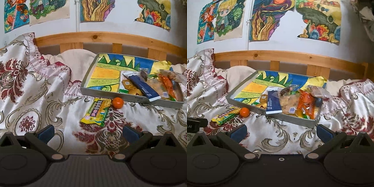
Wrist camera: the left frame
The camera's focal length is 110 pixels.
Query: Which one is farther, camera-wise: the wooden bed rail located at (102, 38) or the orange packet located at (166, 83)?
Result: The wooden bed rail.
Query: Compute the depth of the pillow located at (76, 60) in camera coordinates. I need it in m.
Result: About 0.451 metres.
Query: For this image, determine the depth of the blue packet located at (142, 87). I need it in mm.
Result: About 299 millimetres.
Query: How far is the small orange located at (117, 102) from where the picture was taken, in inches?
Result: About 11.5 inches.
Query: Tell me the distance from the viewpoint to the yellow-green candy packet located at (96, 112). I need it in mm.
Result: About 271 millimetres.
